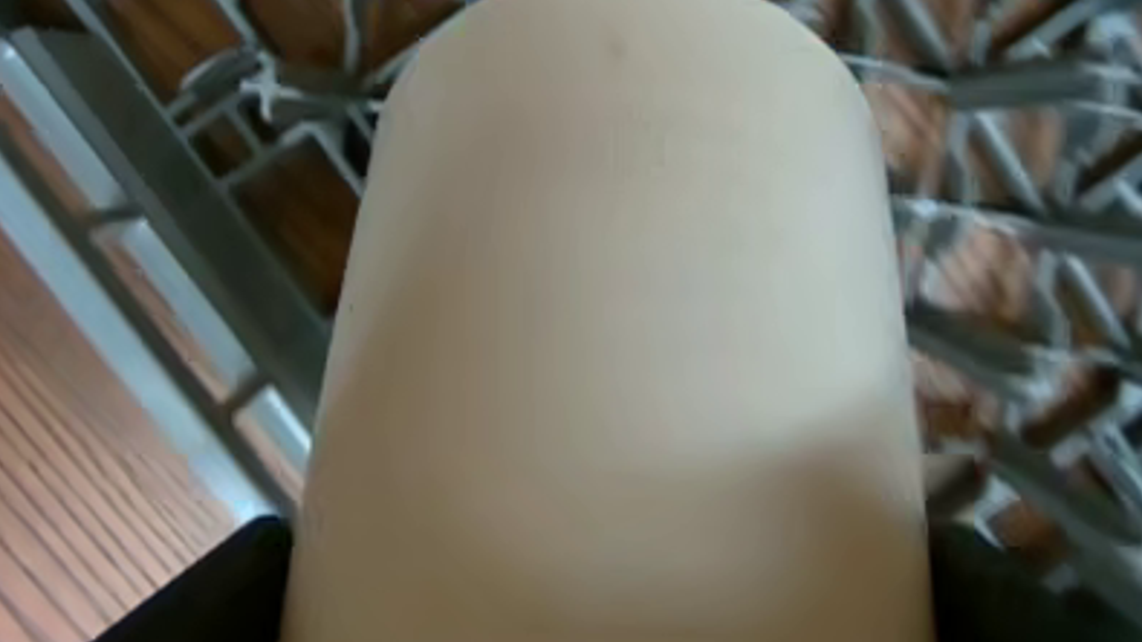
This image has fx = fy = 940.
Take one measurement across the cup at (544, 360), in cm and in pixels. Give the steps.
Real size ≈ 5.7 cm
Edge pixels: (328, 360), (906, 360)
Size in pixels = 906 - 328 = 578 px
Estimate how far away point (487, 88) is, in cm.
9.5
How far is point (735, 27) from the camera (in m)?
0.101
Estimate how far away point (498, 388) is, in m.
0.078
